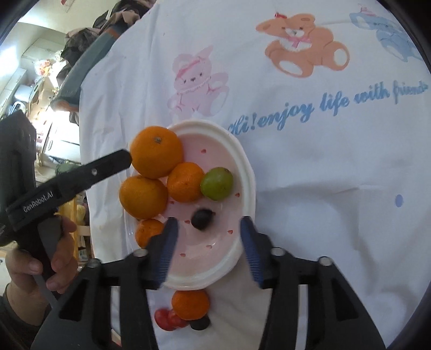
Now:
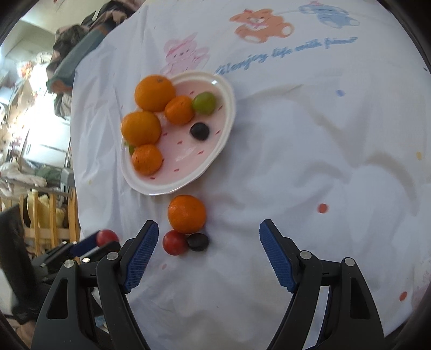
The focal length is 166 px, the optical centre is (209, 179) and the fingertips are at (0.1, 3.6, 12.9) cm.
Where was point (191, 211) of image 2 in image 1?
[193, 309]
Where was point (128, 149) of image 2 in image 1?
[130, 216]
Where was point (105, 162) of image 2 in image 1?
[113, 213]
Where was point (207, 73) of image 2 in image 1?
[221, 129]
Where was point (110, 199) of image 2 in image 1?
[119, 255]
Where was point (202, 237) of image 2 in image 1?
[203, 320]
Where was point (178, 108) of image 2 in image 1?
[182, 188]
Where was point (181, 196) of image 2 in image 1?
[184, 292]
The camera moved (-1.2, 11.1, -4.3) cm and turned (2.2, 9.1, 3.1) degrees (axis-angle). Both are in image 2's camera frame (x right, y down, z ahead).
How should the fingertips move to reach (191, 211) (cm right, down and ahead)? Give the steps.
Match in image 1: (193, 309)
Lens distortion: too large to triangulate
Depth ≈ 16.8 cm
Right of the camera = (x - centre x) * depth / focal length = (191 - 209) * 16.8 / 166 = -1.8 cm
Down from the camera = (y - centre y) * depth / focal length = (211 - 179) * 16.8 / 166 = 3.2 cm
From the fingertips = (right, down, depth) - fingertips = (-1.8, 3.2, 16.8) - (0.1, 3.6, 12.9) = (-1.9, -0.4, 3.9) cm
Between the fingers? no
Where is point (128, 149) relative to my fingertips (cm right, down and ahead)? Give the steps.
Match in image 1: (130, 216)
Lens distortion: noticeable, but triangulation still works here
Without the rotation = (130, 216) rotated by (-2.2, -9.1, -3.1) degrees = (96, 232)
Disparity in y = 232 - 149 = 83 px
Pixels from centre = 232 - 179 = 53 px
Depth = (focal length * move down - pixels from centre * move ahead) / disparity = (166 * 11.1 - 53 * (-4.3)) / 83 = (1842.6 - (-227.9)) / 83 = 2070.5 / 83 = 24.9 cm
Right of the camera ≈ -13.3 cm
Down from the camera ≈ -4.9 cm
From the fingertips = (right, down, depth) - fingertips = (-13.3, -4.9, 24.9) - (0.1, 3.6, 12.9) = (-13.4, -8.5, 12.0) cm
Between the fingers? no
